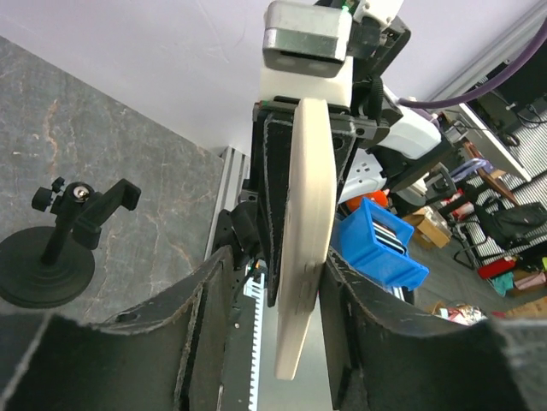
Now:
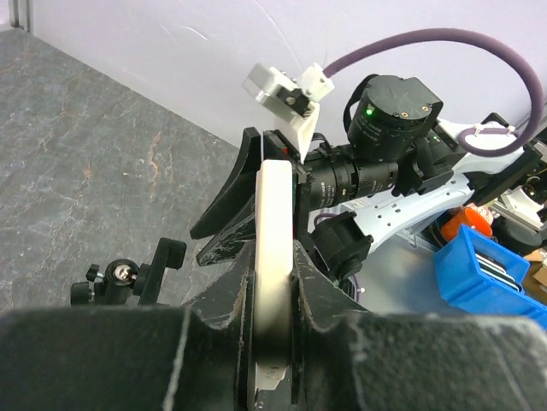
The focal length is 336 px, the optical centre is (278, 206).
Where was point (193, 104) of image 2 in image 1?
[95, 66]
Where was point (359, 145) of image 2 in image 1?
moved
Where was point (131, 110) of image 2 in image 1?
[14, 71]
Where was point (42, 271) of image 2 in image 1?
out of view
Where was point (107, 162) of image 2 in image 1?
out of view
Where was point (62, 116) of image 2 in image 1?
out of view
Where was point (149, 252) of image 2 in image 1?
hidden
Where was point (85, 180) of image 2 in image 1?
out of view
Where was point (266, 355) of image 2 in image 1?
moved
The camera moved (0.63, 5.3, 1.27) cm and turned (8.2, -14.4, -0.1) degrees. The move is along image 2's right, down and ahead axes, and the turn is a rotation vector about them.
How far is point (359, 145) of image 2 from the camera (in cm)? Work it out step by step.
Same point in image 1: it moved, so can't triangulate
Depth ≈ 29.7 cm
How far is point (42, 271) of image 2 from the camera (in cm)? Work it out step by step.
Same point in image 1: out of view, so can't triangulate
Depth ≈ 41.2 cm
